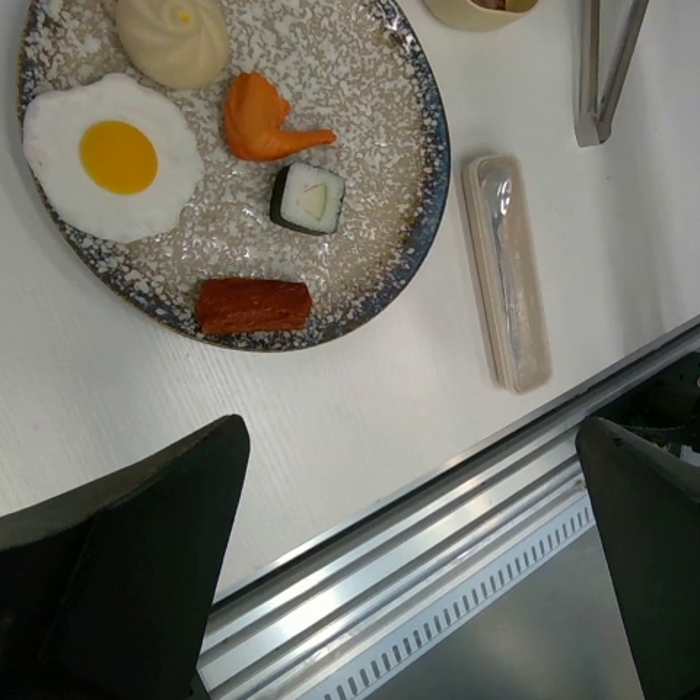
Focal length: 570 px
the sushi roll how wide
Approximately 45 mm.
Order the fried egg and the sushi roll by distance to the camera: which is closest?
The fried egg sits closer.
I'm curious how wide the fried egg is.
I'd say 89 mm.
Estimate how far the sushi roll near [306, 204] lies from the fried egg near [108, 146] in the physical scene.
Roughly 115 mm in a straight line.
